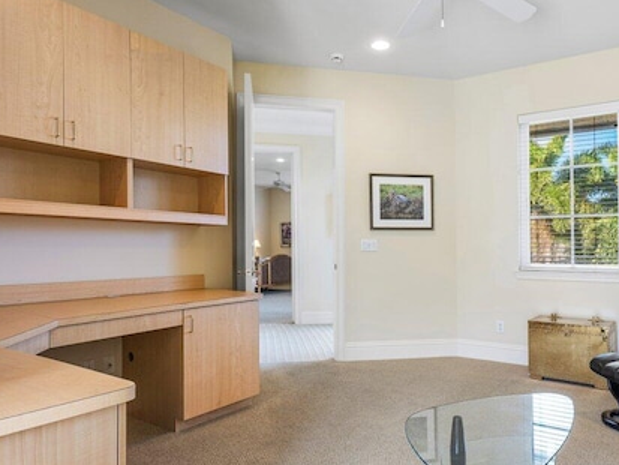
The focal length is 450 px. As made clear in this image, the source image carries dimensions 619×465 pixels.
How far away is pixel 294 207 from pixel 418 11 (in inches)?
160

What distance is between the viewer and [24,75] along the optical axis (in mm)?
2333

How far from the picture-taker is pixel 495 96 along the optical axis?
161 inches

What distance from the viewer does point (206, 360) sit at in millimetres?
2708

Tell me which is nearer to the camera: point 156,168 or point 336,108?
point 156,168

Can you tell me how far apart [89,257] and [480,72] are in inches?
140

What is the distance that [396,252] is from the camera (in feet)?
13.8

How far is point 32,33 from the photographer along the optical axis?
7.75 feet

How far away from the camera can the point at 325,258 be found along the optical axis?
21.4 feet

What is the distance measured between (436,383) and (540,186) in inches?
79.0

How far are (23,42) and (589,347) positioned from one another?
157 inches

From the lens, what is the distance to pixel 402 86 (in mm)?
4299

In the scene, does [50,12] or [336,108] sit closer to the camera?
[50,12]

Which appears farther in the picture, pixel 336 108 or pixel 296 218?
pixel 296 218

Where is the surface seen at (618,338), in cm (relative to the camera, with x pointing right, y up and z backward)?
(253, -86, -337)

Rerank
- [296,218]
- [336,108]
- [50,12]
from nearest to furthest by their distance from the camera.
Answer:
1. [50,12]
2. [336,108]
3. [296,218]

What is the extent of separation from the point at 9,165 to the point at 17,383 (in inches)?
73.2

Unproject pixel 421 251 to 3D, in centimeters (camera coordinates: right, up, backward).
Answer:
(110, -18, -423)

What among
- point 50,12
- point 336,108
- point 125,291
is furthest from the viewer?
point 336,108

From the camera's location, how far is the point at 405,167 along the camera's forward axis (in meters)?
4.28

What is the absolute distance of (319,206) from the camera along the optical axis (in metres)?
6.58

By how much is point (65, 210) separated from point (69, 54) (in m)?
0.79

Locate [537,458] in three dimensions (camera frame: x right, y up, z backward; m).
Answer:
(0.85, -0.84, -1.54)
